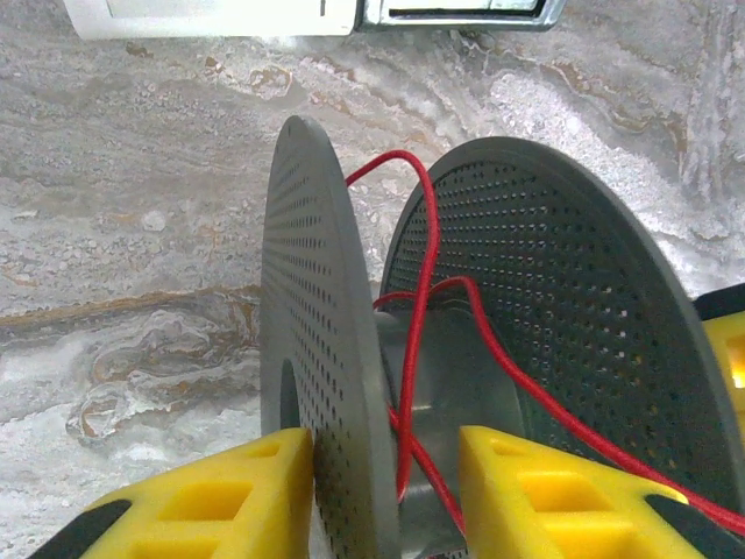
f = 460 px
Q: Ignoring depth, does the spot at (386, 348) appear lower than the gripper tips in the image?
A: No
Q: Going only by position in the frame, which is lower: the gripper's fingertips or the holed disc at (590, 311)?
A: The gripper's fingertips
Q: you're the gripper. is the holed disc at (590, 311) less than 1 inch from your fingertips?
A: No
